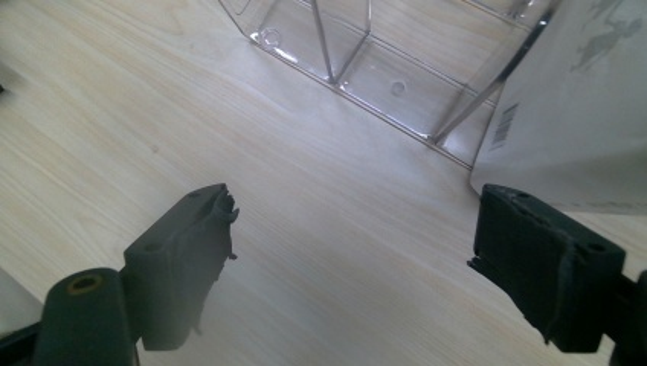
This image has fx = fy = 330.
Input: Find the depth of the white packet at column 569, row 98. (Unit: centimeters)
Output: 12.8 centimeters.
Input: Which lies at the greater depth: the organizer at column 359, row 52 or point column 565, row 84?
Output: The organizer at column 359, row 52.
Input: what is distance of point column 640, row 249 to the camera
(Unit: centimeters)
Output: 20.2 centimeters.
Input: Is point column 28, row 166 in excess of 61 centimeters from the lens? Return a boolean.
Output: False
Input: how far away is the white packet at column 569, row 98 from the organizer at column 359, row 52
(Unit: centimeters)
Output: 14.2 centimeters.
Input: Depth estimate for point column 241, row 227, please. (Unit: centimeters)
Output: 23.9 centimeters.
